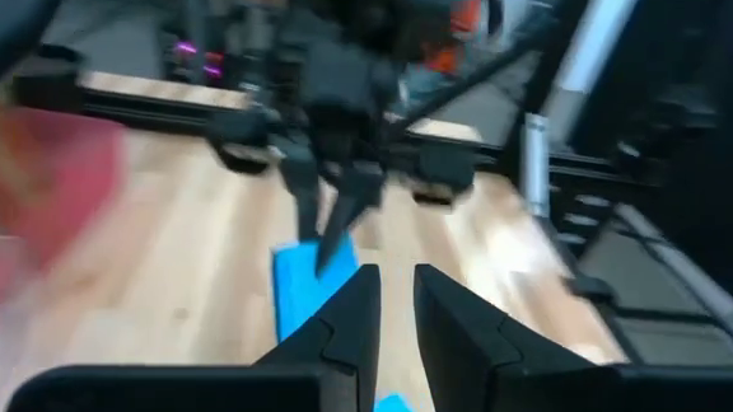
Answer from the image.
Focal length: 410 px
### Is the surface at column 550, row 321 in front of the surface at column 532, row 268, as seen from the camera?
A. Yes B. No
A. Yes

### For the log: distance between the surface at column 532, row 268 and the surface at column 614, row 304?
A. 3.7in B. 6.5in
A. 3.7in

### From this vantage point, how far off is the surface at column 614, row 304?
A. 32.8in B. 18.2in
B. 18.2in

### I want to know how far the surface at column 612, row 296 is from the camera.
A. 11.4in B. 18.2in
B. 18.2in

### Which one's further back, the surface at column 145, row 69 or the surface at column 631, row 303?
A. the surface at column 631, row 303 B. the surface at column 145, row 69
B. the surface at column 145, row 69

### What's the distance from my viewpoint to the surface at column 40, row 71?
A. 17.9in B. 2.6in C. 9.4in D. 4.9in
A. 17.9in

